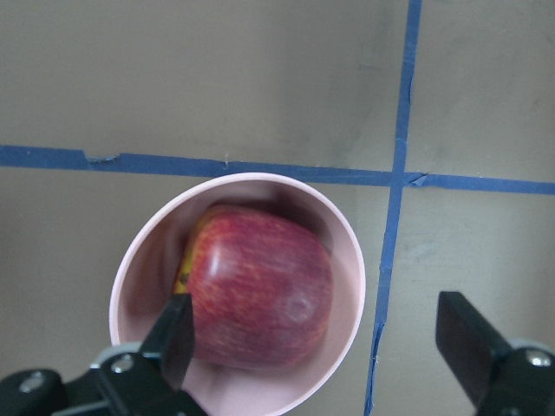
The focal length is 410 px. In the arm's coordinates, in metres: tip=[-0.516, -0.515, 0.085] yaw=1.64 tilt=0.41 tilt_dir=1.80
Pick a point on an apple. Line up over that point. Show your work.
Apple: pixel (255, 270)
Where the gripper would land: (290, 286)
Offset right in the picture ≈ -0.015 m
Offset up in the picture ≈ 0.009 m
Picture right, in the arm's axes = (cos(yaw), sin(yaw)) = (cos(1.64), sin(1.64)) = (-0.069, 0.998)
Picture up, in the arm's axes = (-sin(yaw), cos(yaw)) = (-0.998, -0.069)
Move = offset right · picture right + offset up · picture up = -0.015 · (-0.069, 0.998) + 0.009 · (-0.998, -0.069) = (-0.008, -0.016) m
New position = tip + move = (-0.516, -0.515) + (-0.008, -0.016) = (-0.524, -0.531) m
Distance to move = √((-0.008)² + (-0.016)²) = 0.018 m
Lined up to begin with (within 0.02 m)? 0.018 < 0.02, so yes
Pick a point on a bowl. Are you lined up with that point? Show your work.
Bowl: pixel (226, 390)
Where the gripper would land: (290, 286)
Offset right in the picture ≈ -0.025 m
Offset up in the picture ≈ -0.057 m
Picture right, in the arm's axes = (cos(yaw), sin(yaw)) = (cos(1.64), sin(1.64)) = (-0.069, 0.998)
Picture up, in the arm's axes = (-sin(yaw), cos(yaw)) = (-0.998, -0.069)
Move = offset right · picture right + offset up · picture up = -0.025 · (-0.069, 0.998) + (-0.057) · (-0.998, -0.069) = (0.059, -0.021) m
New position = tip + move = (-0.516, -0.515) + (0.059, -0.021) = (-0.457, -0.536) m
Distance to move = √(0.059² + (-0.021)²) = 0.063 m
Lined up (within 0.02 m)? 0.063 ≥ 0.02, so no
